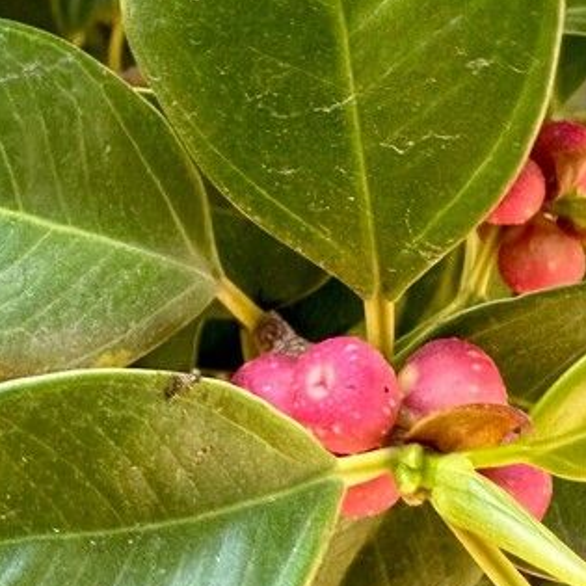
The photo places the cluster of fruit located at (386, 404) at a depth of 201 mm.
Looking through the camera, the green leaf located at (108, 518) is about 187 mm away.
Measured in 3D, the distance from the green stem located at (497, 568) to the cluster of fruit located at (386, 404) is 22 mm.
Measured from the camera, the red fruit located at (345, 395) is 199 mm away.
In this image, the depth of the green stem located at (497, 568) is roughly 210 mm.
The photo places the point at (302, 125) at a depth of 196 mm.
